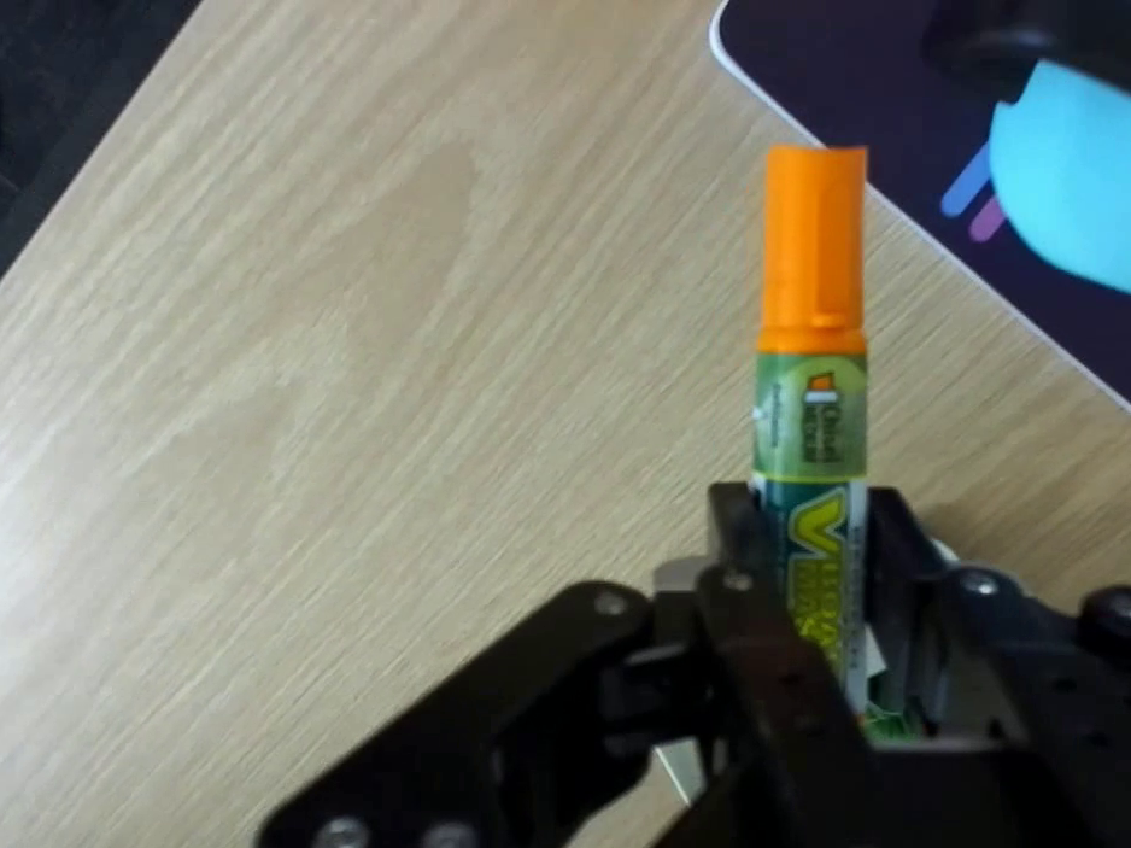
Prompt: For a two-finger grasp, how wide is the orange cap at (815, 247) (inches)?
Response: Approximately 0.7 inches.

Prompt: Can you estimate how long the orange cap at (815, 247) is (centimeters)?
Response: Around 3.5 centimeters, longest side.

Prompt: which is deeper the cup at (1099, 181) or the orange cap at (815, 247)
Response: The cup is further away.

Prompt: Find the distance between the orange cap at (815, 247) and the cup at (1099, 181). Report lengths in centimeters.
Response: 11.7 centimeters

